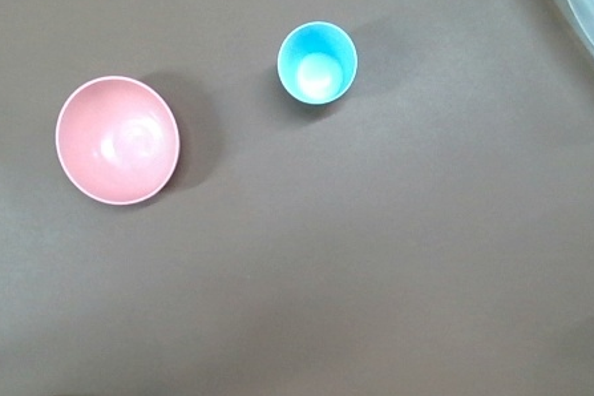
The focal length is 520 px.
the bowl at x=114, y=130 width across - 0.13 meters
